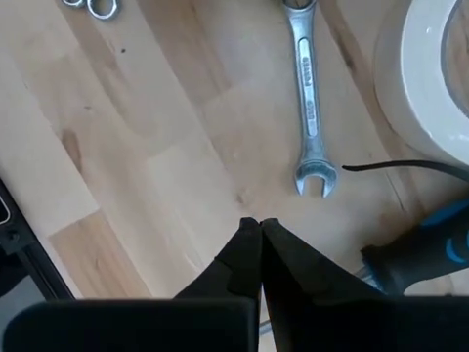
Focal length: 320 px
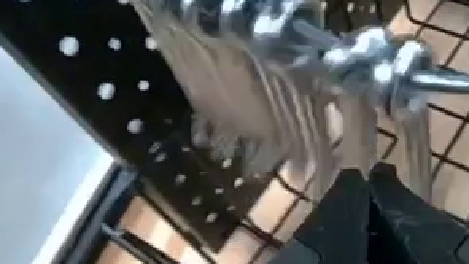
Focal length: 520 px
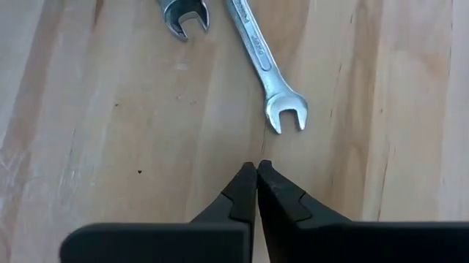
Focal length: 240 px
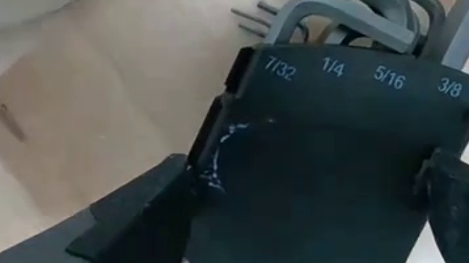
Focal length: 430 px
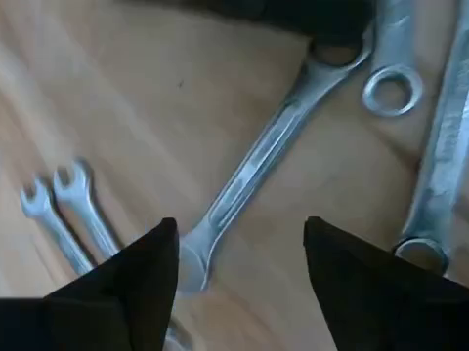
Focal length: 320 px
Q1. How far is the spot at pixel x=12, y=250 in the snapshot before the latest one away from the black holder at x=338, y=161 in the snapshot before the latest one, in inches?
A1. 2.5 in

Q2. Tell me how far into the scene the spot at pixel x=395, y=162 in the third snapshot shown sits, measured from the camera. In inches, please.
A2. 5.0 in

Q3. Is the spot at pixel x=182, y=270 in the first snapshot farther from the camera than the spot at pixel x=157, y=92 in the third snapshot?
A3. yes

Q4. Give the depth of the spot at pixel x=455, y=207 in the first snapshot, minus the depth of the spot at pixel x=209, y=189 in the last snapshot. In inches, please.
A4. 1.5 in

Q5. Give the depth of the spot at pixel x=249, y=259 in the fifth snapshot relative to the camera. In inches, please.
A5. 5.0 in

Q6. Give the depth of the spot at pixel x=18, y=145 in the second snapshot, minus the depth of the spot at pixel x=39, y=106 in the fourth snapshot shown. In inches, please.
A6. 56.8 in

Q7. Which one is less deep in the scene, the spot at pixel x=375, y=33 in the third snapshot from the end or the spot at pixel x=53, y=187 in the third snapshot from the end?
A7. the spot at pixel x=53, y=187 in the third snapshot from the end

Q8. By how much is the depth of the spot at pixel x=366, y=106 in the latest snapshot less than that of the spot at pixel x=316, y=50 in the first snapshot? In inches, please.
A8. 2.7 in

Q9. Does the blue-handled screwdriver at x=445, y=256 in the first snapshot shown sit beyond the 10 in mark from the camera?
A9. no

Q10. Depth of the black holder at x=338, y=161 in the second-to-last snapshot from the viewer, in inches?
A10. 3.7 in

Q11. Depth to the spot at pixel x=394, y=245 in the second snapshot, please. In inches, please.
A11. 3.0 in

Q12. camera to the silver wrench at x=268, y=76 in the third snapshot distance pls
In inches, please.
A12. 4.8 in

